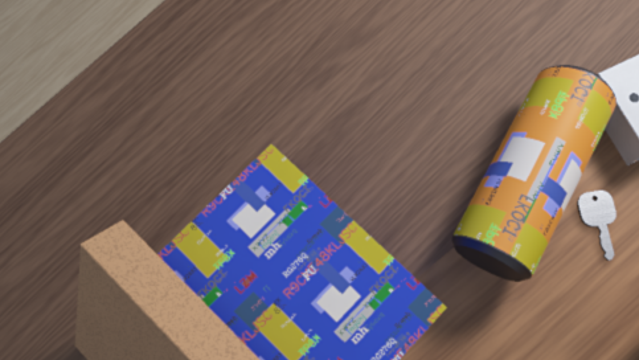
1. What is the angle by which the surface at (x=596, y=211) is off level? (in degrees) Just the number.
0
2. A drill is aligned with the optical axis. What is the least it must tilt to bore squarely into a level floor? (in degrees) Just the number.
16
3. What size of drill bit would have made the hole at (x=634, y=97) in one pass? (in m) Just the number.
0.007
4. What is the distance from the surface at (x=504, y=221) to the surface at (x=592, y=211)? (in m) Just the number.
0.088
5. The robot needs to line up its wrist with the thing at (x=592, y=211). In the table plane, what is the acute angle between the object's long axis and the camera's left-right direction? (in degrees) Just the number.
82
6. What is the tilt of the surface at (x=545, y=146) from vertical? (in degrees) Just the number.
80
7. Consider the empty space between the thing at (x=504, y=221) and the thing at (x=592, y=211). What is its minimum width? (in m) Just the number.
0.017
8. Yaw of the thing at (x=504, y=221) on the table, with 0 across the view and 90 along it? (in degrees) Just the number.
60
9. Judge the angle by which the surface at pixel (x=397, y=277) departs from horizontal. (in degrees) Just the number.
0
